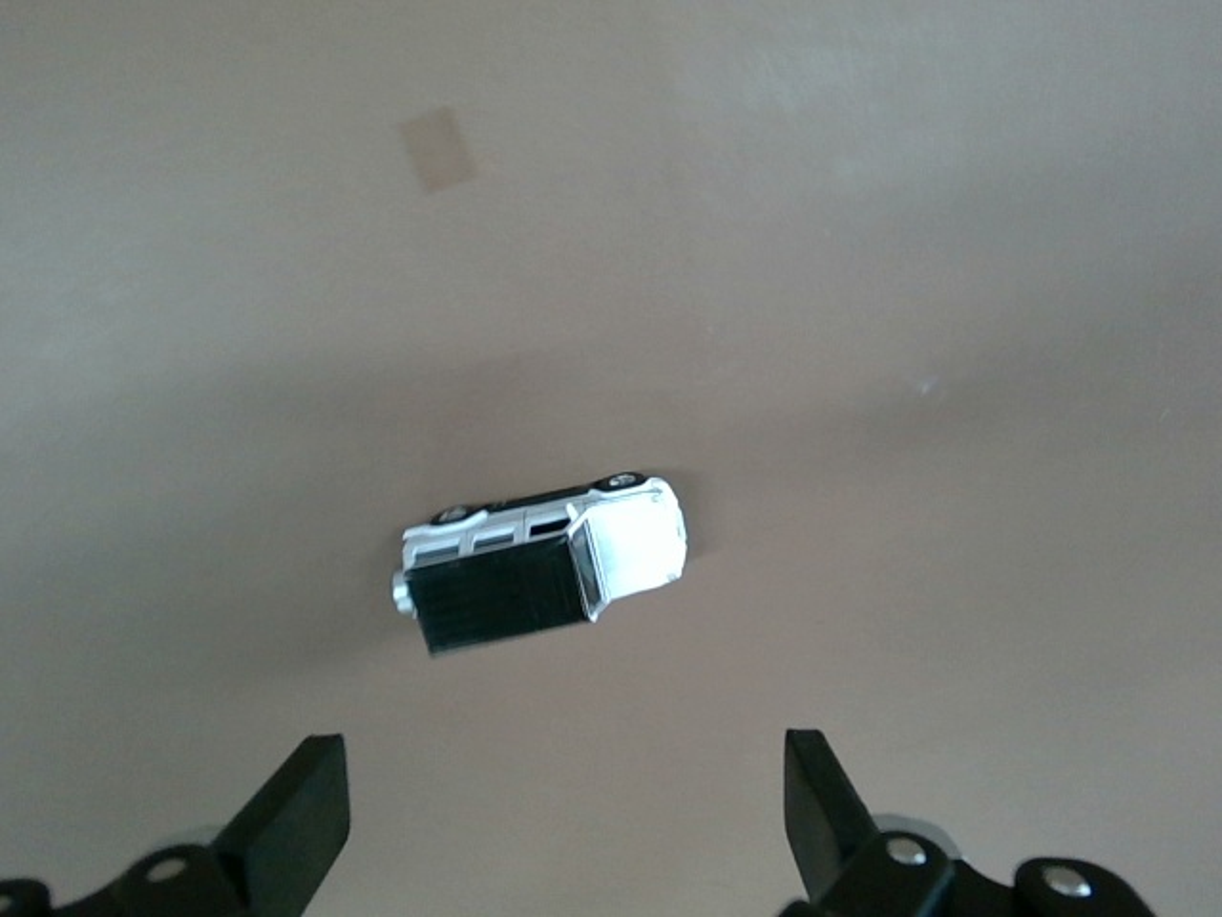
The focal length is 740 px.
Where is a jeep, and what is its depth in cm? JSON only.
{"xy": [541, 568], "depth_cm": 31.4}
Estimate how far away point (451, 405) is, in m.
0.339
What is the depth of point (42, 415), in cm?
32.3
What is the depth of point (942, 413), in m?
0.358
